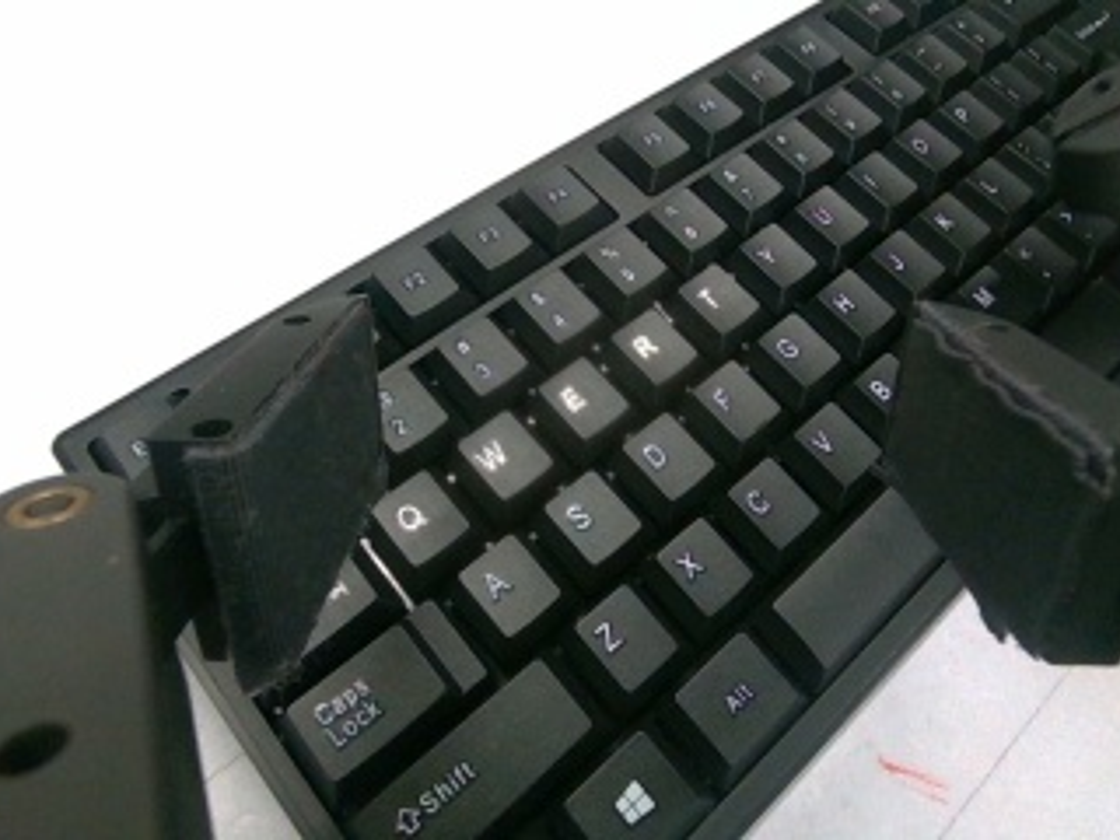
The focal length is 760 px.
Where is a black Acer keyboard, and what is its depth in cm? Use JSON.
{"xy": [642, 582], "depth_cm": 13.6}
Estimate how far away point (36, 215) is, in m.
0.173
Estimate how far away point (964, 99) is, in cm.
19.4
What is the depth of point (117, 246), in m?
0.172
